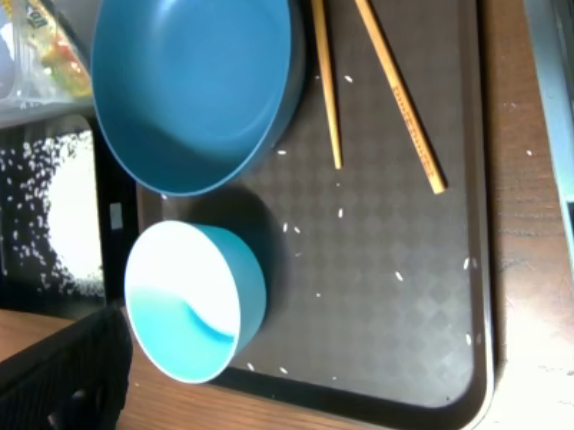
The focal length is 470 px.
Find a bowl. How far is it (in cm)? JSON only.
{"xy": [193, 295], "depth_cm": 39.3}
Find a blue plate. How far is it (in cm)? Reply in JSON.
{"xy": [198, 49], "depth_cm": 37.7}
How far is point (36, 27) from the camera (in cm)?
34.9
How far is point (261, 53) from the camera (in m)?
0.35
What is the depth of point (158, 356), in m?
0.36
